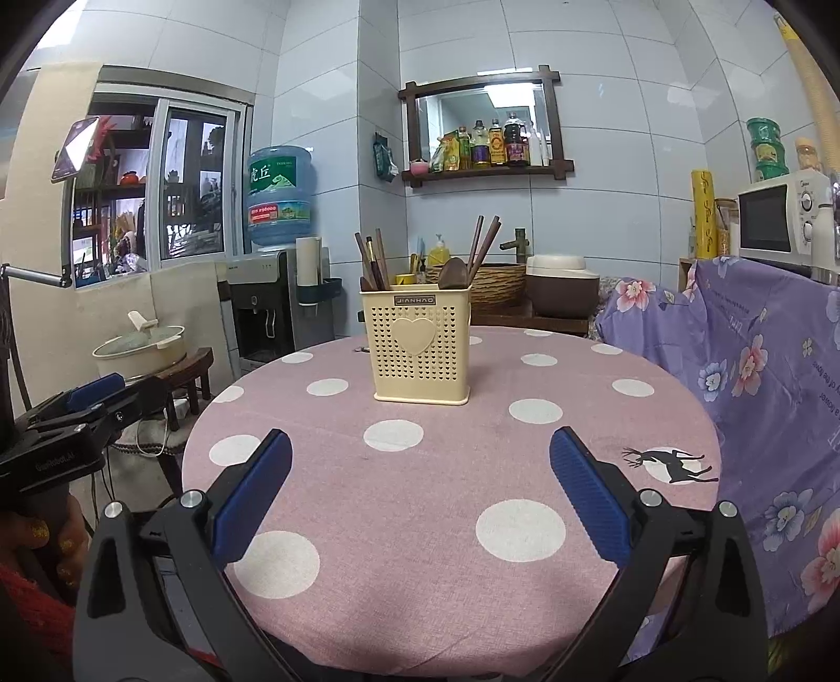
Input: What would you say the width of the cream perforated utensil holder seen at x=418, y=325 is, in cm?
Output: It measures about 13.3 centimetres.
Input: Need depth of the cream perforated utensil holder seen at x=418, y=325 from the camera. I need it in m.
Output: Close to 0.407 metres.
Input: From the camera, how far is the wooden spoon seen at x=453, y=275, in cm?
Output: Its depth is about 38.3 centimetres.
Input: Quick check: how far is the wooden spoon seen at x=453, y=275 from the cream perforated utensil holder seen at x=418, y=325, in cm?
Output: Around 7.7 centimetres.
